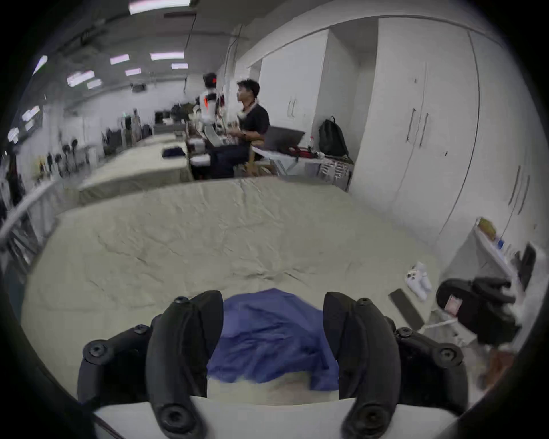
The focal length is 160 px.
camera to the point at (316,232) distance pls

around 25.0 in

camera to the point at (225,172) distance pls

around 60.3 in

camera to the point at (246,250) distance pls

around 19.7 in

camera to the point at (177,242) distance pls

around 18.7 in

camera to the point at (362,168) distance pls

around 49.4 in

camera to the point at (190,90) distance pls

around 206.3 in

